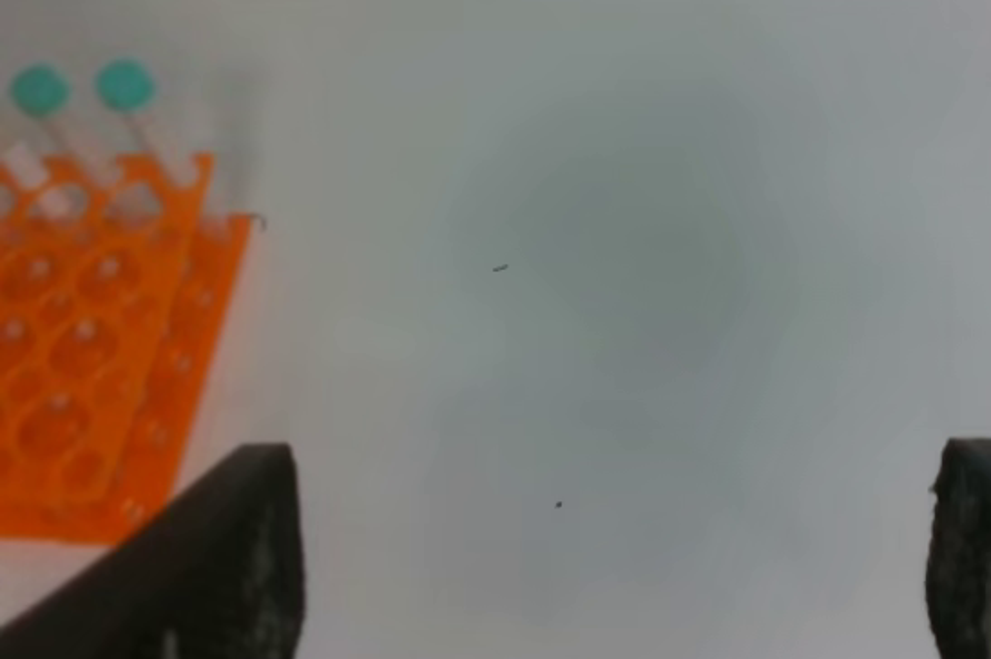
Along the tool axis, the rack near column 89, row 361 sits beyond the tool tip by 29.2 cm.
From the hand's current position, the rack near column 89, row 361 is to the left.
